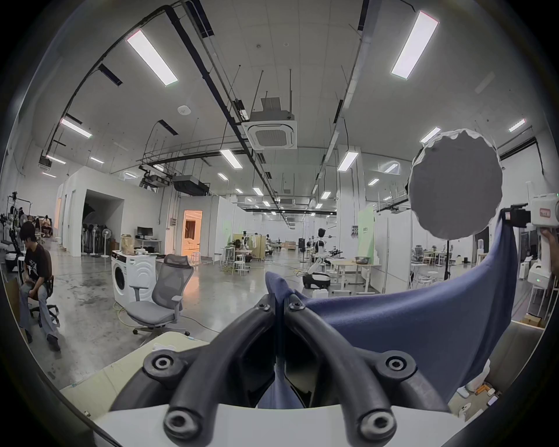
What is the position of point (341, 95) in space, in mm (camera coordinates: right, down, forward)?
(1708, -3595, 3515)

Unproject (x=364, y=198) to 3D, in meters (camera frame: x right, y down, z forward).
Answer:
(3.188, -0.952, 5.673)

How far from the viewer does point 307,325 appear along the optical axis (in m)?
0.070

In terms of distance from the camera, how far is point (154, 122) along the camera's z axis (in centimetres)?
428.7

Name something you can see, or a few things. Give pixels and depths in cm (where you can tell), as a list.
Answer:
- grey office chair (163, 300): 143.2 cm
- washing machine (127, 279)
- blue shirt (423, 320)

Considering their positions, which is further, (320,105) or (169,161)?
(169,161)

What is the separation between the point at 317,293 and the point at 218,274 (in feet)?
10.384

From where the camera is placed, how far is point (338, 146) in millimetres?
5811

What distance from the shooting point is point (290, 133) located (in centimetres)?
292.4

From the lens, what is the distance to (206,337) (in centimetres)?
155.1

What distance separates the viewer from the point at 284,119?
2600 mm

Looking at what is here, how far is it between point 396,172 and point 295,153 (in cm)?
469.3

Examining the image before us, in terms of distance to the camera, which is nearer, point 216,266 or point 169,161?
point 169,161

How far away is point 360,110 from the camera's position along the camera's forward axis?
3.837m

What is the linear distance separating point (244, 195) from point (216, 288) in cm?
508.0

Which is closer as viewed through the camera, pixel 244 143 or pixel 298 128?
pixel 244 143

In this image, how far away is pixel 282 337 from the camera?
8.4cm

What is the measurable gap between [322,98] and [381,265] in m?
4.719
